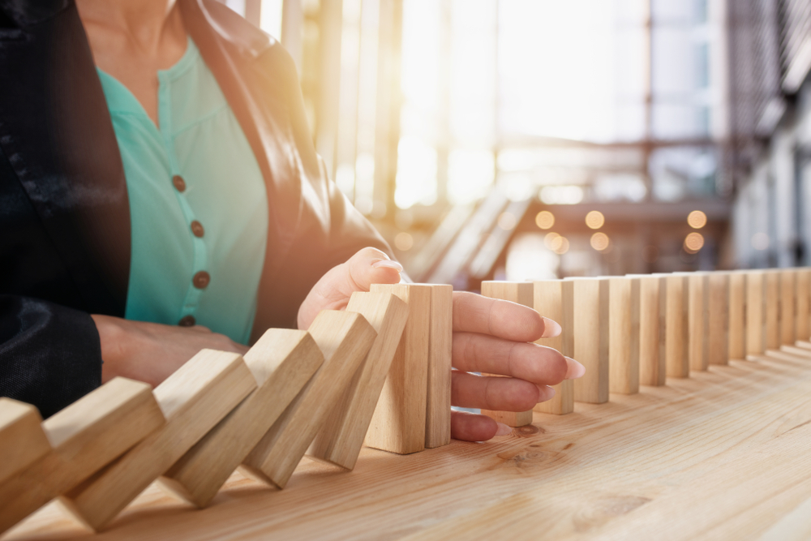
Tell me the distance between the camera and the teal blouse @ (190, 202).
Answer:
844 millimetres
